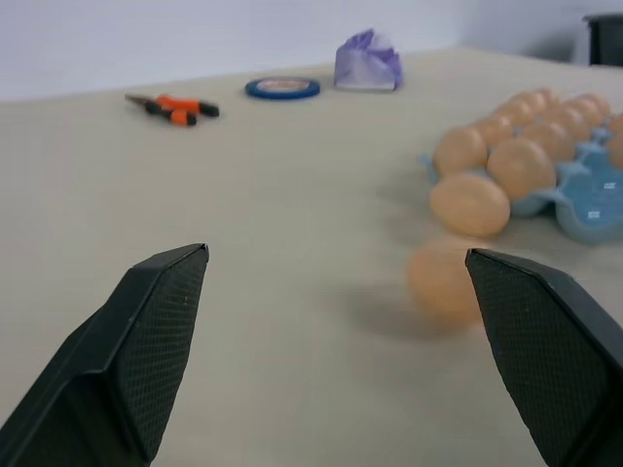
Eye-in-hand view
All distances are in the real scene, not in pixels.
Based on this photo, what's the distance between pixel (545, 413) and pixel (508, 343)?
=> 15 millimeters
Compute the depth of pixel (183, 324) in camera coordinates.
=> 84 millimeters
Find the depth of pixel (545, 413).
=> 69 millimeters
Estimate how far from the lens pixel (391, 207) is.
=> 269 millimeters
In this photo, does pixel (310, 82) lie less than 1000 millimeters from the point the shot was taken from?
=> yes
